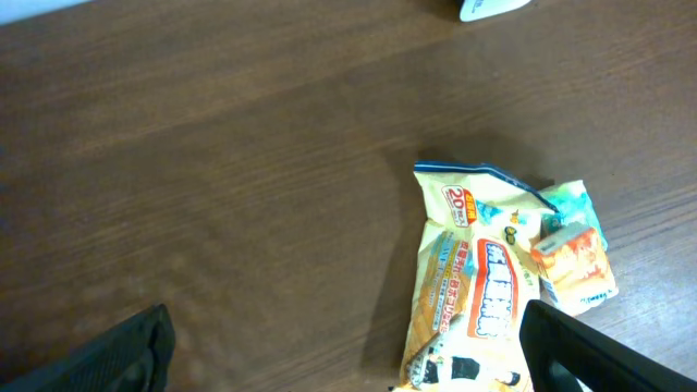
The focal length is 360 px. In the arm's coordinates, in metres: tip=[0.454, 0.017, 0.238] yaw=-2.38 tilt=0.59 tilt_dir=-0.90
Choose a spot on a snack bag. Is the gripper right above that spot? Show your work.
Snack bag: pixel (477, 284)
Spot straight below the gripper: (333, 265)
Offset right in the picture ≈ 0.118 m
Offset up in the picture ≈ -0.012 m
Picture right, in the arm's axes = (cos(yaw), sin(yaw)) = (cos(-2.38), sin(-2.38)) = (-0.724, -0.690)
Picture up, in the arm's axes = (-sin(yaw), cos(yaw)) = (0.690, -0.724)
Move = offset right × picture right + offset up × picture up = 0.118 × (-0.724, -0.690) + (-0.012) × (0.690, -0.724) = (-0.094, -0.073) m
Target = tip + move = (0.454, 0.017) + (-0.094, -0.073) = (0.360, -0.056) m
Length of the move = √((-0.094)² + (-0.073)²) = 0.119 m
Lined up (within 0.02 m)? 0.119 ≥ 0.02, so no
